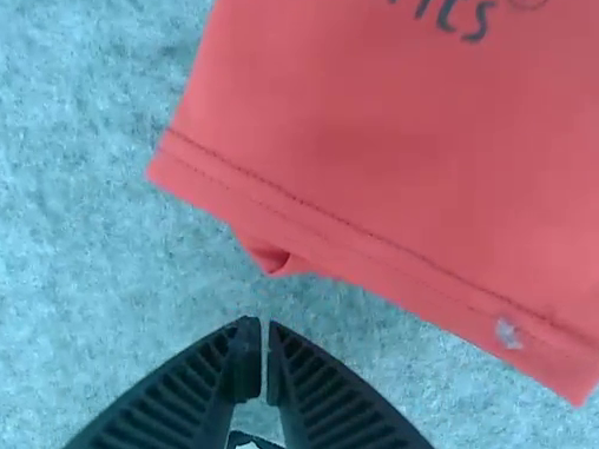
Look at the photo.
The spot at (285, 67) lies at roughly 156 millimetres from the camera.
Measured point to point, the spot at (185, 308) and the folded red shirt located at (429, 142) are 141 millimetres apart.
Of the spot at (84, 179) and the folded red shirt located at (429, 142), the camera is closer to the folded red shirt located at (429, 142).
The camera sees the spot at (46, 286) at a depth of 240 millimetres.
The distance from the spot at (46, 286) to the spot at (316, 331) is 125 millimetres.
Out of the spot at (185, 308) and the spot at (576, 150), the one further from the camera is the spot at (185, 308).
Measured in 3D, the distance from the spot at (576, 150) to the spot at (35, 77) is 199 millimetres.
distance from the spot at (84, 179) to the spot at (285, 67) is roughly 117 millimetres
